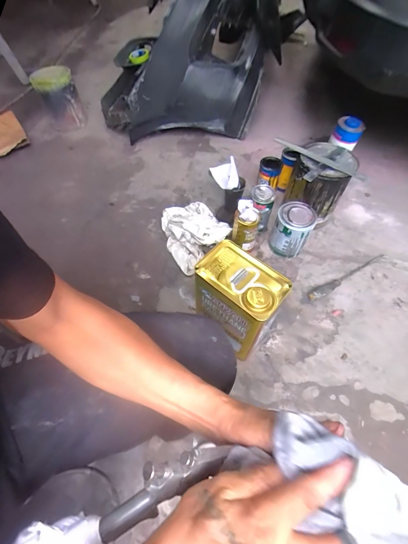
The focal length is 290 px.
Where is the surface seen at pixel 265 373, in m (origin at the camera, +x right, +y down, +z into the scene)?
(0.145, 0.240, 0.675)

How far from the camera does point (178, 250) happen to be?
851 millimetres

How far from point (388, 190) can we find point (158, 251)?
0.86 metres

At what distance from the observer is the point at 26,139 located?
47.38 inches

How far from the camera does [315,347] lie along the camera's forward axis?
2.330ft

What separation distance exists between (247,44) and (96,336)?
3.990 ft

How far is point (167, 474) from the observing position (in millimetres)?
266

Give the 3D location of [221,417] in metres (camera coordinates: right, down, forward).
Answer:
(0.019, 0.162, 0.318)

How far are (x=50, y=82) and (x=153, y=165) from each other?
0.53 metres

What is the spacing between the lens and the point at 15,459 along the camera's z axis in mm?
352

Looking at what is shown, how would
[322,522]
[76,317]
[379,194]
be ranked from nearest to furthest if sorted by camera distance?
[322,522] < [76,317] < [379,194]

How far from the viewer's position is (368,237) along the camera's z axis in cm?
89.3

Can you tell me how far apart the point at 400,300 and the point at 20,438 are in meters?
0.89

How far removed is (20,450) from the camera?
1.178 feet

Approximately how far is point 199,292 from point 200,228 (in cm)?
31.5

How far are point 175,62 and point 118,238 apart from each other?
2.255 ft

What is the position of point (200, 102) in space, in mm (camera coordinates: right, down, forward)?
(-13, -653, 1102)

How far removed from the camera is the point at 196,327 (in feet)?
1.44

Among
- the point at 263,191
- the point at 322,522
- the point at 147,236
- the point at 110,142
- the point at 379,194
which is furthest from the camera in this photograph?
the point at 110,142

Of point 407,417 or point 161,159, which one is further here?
point 161,159

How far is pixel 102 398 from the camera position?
1.244 ft

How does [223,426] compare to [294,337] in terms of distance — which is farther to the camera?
[294,337]

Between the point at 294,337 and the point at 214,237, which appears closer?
the point at 294,337
